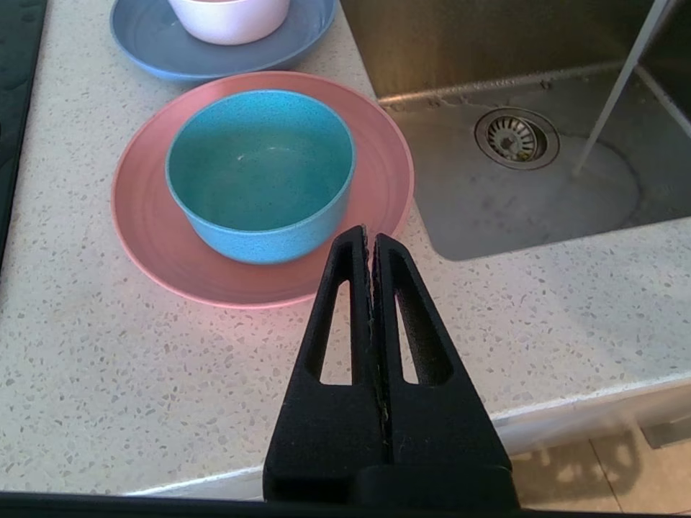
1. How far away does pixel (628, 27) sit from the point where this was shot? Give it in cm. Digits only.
70.4
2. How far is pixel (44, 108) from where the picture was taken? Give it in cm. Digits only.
37.3
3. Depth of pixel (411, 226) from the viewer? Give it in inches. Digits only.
12.8
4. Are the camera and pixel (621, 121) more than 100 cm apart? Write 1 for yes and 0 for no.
0
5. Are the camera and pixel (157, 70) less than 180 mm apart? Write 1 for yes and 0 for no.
0
